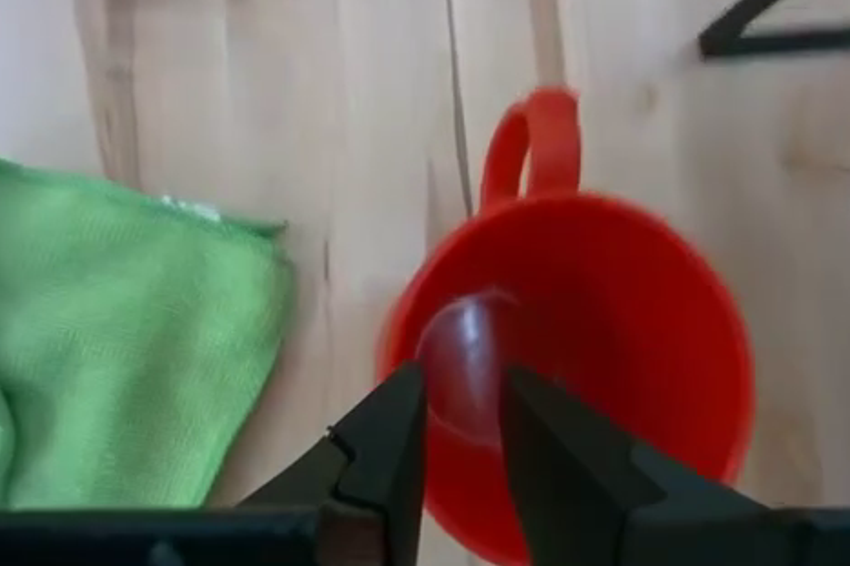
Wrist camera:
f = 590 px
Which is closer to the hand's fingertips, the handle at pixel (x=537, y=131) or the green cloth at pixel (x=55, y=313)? the handle
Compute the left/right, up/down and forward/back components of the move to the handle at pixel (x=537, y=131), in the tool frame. right: 0.022 m, then up: 0.041 m, then forward: 0.059 m
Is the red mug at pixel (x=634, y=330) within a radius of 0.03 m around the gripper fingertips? no
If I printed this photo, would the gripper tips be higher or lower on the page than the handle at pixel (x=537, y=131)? lower
